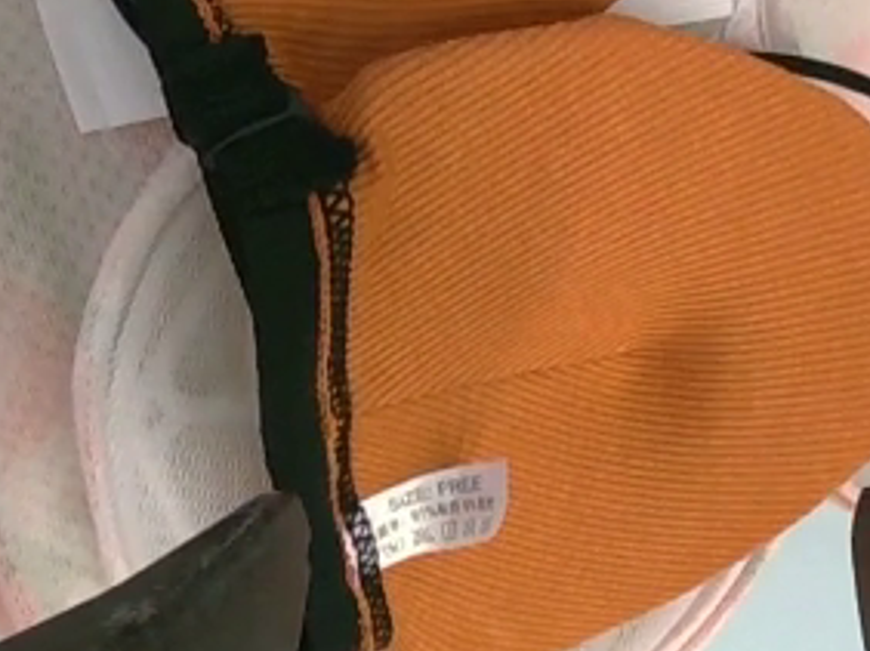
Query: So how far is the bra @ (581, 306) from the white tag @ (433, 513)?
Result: It comes to 4.3 centimetres.
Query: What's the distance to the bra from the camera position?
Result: Its depth is about 20.3 centimetres.
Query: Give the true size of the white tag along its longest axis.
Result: It's about 2.5 centimetres long.
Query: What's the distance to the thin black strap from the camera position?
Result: That's 18.5 centimetres.
